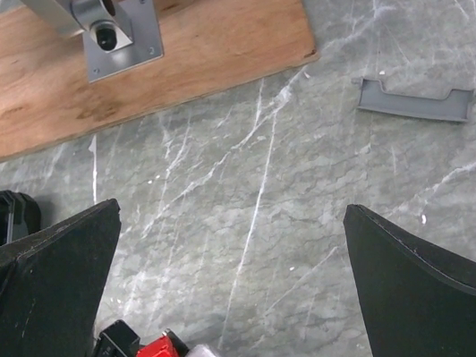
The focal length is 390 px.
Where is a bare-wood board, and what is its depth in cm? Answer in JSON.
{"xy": [233, 25], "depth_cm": 44.6}
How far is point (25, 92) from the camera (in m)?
0.49
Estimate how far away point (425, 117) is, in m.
0.37
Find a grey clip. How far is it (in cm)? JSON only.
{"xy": [450, 108], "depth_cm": 37.1}
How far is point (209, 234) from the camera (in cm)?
39.8
